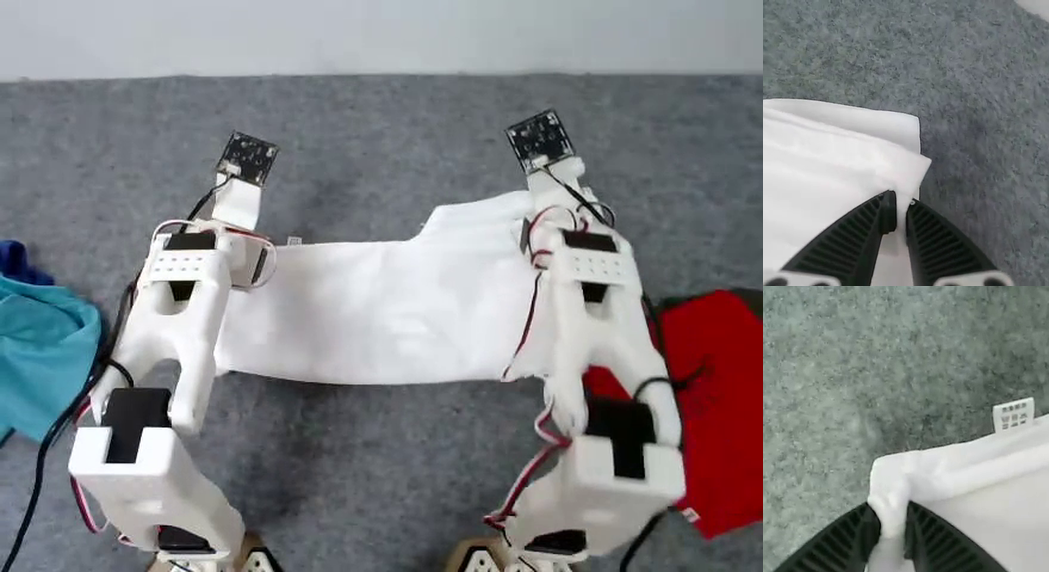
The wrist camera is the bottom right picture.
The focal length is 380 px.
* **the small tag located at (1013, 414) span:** 0.015 m
